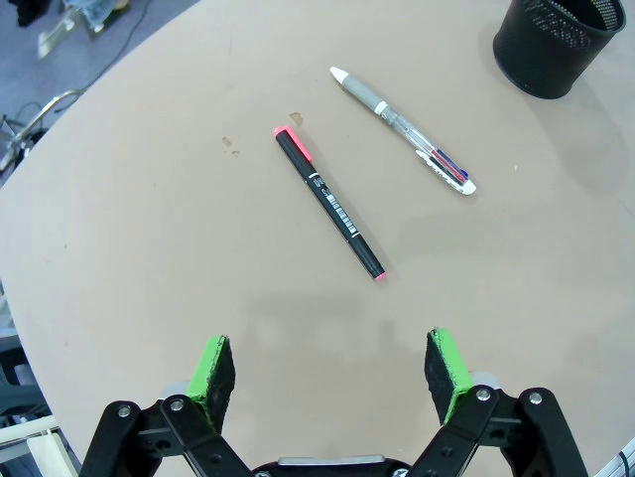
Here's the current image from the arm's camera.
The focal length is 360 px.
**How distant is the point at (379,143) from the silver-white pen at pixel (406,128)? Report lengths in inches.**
Approximately 0.9 inches.

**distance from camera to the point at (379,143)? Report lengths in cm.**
25.3 centimeters or so.

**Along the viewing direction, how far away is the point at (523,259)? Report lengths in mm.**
Somewhere near 227 millimeters.

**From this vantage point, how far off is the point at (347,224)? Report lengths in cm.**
24.1 centimeters, roughly.

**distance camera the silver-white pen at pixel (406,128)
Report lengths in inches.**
Roughly 9.6 inches.

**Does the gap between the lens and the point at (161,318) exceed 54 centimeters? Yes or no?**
No.

